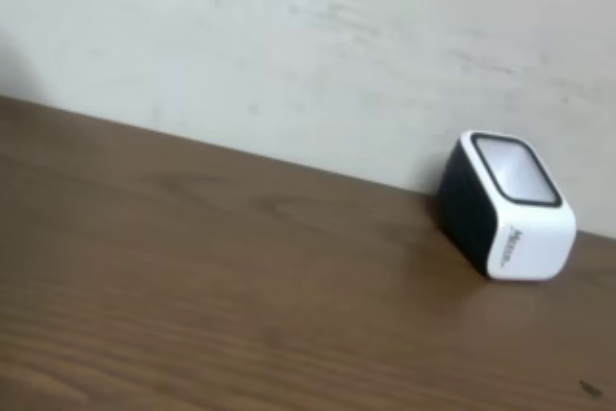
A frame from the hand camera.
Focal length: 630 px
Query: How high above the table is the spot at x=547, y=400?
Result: ~0.0 centimetres
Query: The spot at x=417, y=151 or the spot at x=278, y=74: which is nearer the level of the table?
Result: The spot at x=417, y=151
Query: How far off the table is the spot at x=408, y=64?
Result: ~12.0 centimetres
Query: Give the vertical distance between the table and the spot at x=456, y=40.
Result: ~15.2 centimetres
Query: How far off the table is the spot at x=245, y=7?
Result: ~13.1 centimetres
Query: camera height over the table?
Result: ~24.3 centimetres
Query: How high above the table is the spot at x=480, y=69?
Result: ~13.3 centimetres
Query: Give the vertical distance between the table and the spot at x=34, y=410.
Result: ~0.0 centimetres
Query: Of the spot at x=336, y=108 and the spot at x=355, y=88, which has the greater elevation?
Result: The spot at x=355, y=88
